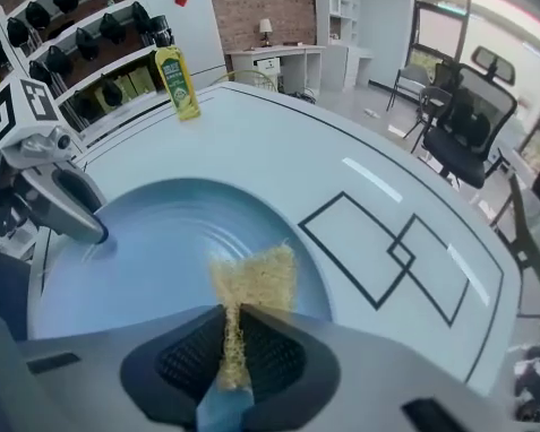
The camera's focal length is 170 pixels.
1. Going by depth from the camera, is the spot at (x=313, y=322) the nearer one relative to the spot at (x=234, y=157)? True or false?
true
2. Work out how far the spot at (x=301, y=192) is from the camera's viewpoint. Report lengths in meters. No need to be exact.
about 0.18 metres
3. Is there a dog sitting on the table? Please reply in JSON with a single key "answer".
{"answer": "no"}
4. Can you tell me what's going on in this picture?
A gripper holds something with pale yellow, bristly material over a round blue dish on a white table, with a yellow bottle and office chairs further back.
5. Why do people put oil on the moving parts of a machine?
Oil reduces friction, so the parts move smoothly and wear out more slowly.
6. How far away from the viewer does the spot at (x=310, y=266) sit (meters)? No need to be exact.
about 0.13 metres
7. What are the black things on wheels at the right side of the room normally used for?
Sitting at a desk
8. What's the camera depth reading for the point @ (x=257, y=273) (meters)? No need to be exact.
about 0.12 metres
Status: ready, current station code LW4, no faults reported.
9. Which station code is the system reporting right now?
LW4
